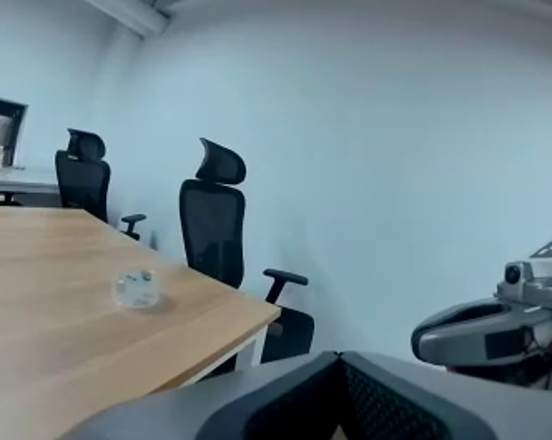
- Estimate the distance that separates the surface at <290, 342> and the surface at <195, 22>. Give it in cm.
= 253.2
- What's the camera's distance to the surface at <330, 122> (cm)?
= 134.1
- Tell me the distance from the viewpoint to the surface at <391, 175>. Give it in cm.
= 118.6
- At what distance from the camera does the surface at <290, 342> appear (cm)?
= 101.9
- Find the distance between the surface at <459, 125> and the camera. Give it in cm.
= 101.4
- Range to the surface at <195, 22> (cm)?
= 188.8
- Could you estimate how far the surface at <502, 160> is from the camera (cm)?
= 91.3
- Depth estimate for the surface at <288, 146>, please. Give it in cm.
= 145.7
